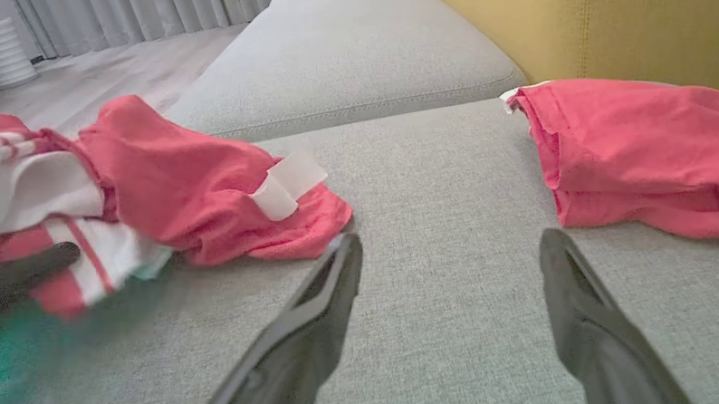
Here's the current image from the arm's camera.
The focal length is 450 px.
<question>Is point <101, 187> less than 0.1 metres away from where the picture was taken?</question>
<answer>no</answer>
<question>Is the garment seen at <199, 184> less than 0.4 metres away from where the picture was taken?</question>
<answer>yes</answer>
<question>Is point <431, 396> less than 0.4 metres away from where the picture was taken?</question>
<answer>yes</answer>
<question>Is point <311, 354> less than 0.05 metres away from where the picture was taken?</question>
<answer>no</answer>
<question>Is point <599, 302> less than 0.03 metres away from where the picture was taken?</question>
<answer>no</answer>
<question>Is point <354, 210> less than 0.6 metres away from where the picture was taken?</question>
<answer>yes</answer>
